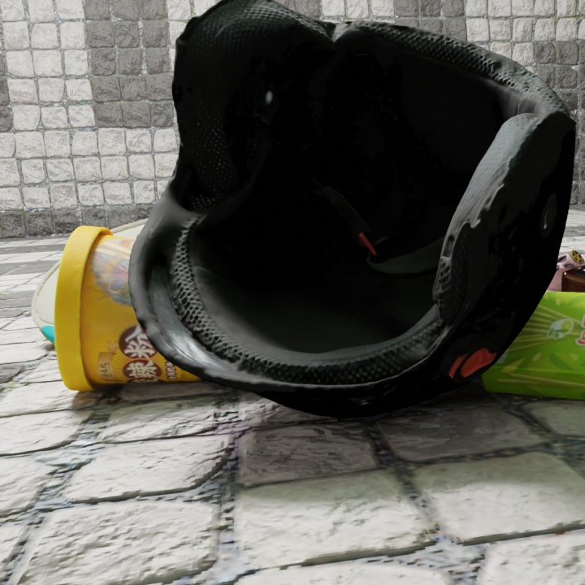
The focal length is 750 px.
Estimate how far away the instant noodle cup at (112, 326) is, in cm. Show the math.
Endpoints: (91, 226), (91, 390)
Actual span ≈ 11.9 cm
Span in the image = 390 - 226 = 164 px
Depth = focal length · actual span / span in the image = 750 · 11.9 / 164 = 54.4 cm
